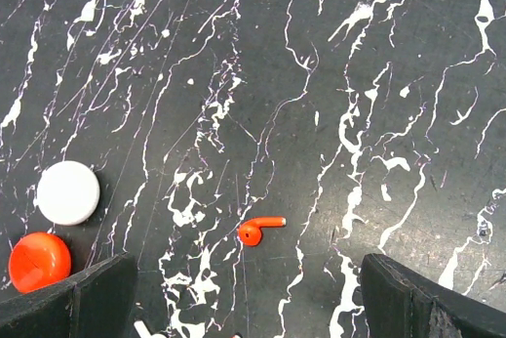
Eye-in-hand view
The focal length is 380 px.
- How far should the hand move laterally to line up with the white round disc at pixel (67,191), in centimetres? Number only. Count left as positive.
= +14.3
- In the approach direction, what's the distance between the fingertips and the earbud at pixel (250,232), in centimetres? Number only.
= 7.2
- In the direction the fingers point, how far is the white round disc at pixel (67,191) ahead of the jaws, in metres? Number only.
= 0.120
